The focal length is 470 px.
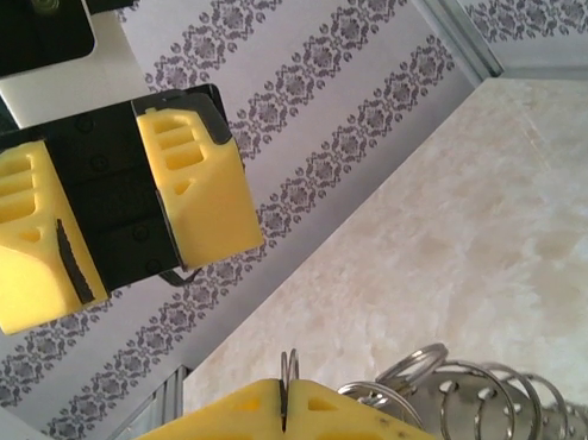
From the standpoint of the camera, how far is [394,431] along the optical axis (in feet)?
0.23

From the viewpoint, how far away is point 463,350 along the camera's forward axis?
423mm

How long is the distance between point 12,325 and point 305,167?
2.211 ft

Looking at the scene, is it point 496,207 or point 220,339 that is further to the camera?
point 220,339

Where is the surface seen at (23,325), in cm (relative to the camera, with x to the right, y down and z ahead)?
(-7.0, 2.7, 11.8)

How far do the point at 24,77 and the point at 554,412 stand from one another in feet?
1.16

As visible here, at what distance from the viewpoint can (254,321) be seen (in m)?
0.75

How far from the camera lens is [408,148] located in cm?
80.4

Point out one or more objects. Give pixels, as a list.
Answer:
- thin metal wire [287, 366]

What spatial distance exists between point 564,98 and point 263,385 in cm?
60.9

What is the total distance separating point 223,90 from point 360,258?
0.33 metres

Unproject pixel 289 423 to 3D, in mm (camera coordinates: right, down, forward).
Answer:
(-1, 32, 72)

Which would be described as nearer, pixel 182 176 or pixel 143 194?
pixel 182 176

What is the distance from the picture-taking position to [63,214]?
0.416 ft

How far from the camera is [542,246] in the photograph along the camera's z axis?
1.440ft

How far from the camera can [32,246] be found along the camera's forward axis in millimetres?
109

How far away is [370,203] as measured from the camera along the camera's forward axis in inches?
29.04

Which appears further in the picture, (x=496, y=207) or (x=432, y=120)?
(x=432, y=120)
